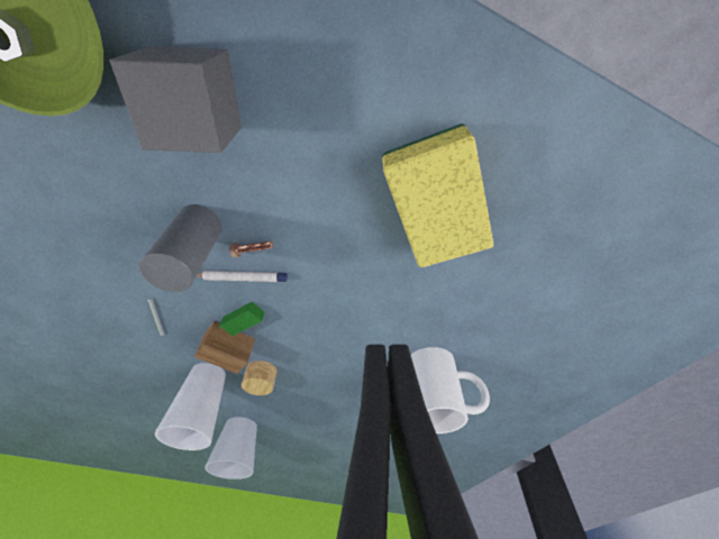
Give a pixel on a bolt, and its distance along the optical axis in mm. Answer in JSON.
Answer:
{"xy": [248, 247], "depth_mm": 360}

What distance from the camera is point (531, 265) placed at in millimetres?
385

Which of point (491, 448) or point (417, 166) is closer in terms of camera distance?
point (417, 166)

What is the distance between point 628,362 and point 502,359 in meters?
0.180

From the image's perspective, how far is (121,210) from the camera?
344 mm

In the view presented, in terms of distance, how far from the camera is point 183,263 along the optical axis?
0.932 feet

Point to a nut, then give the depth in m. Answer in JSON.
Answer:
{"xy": [17, 37], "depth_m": 0.238}

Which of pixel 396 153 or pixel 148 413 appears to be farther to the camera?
pixel 148 413

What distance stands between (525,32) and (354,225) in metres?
0.204

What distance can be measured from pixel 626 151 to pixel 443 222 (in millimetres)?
168

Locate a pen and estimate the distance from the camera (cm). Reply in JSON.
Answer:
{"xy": [243, 275], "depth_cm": 38.6}

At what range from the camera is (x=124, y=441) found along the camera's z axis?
674mm

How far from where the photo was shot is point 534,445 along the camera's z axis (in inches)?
26.33

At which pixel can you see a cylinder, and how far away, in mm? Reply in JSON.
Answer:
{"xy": [181, 249], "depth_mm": 289}

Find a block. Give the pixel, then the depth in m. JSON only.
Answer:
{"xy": [179, 98], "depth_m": 0.226}

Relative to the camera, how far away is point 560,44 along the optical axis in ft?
3.361

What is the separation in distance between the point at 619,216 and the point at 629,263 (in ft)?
0.234

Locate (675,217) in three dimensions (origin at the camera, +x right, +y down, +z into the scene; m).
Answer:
(0.312, -0.052, 0.344)

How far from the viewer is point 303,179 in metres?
0.321

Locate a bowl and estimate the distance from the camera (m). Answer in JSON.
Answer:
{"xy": [54, 57], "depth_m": 0.257}

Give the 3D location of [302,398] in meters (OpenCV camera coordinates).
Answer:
(-0.092, 0.209, 0.566)

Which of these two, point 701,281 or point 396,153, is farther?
point 701,281

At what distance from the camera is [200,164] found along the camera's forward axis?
12.32 inches
